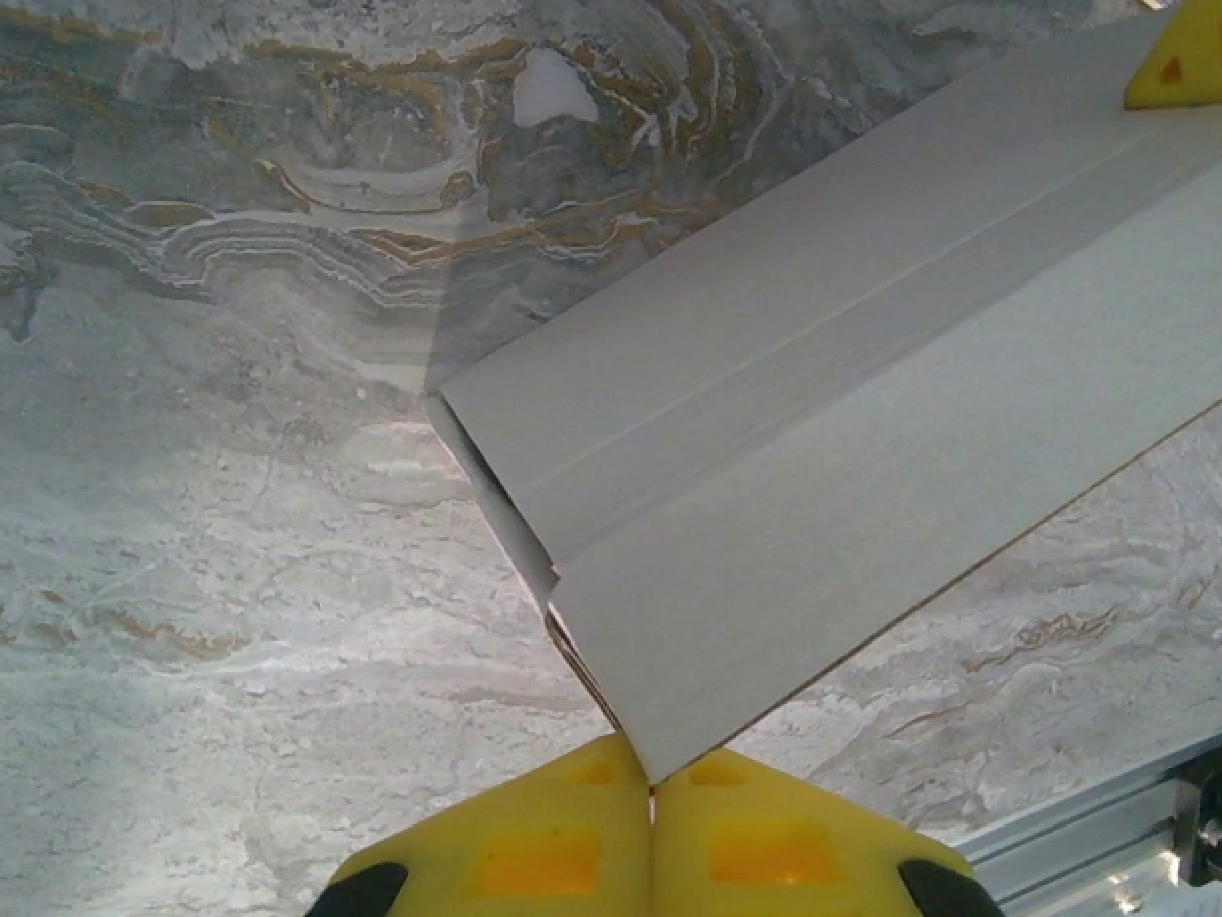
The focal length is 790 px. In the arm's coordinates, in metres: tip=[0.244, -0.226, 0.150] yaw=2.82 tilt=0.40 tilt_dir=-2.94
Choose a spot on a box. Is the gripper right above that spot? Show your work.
Box: at (869, 385)
Spot straight below the gripper: (478, 496)
Error right in the image ≈ 0.036 m
Error up in the image ≈ 0.044 m
Image right, in the arm's axes = (cos(yaw), sin(yaw)) = (cos(2.82), sin(2.82)) = (-0.949, 0.316)
Image up, in the arm's axes = (-sin(yaw), cos(yaw)) = (-0.316, -0.949)
Move = error right × image right + error up × image up = 0.036 × (-0.949, 0.316) + 0.044 × (-0.316, -0.949) = (-0.048, -0.030) m
Goal = tip + move = (0.244, -0.226) + (-0.048, -0.030) = (0.196, -0.256) m
Distance to move = √((-0.048)² + (-0.030)²) = 0.057 m
Lined up (within 0.02 m)? 0.057 ≥ 0.02, so no
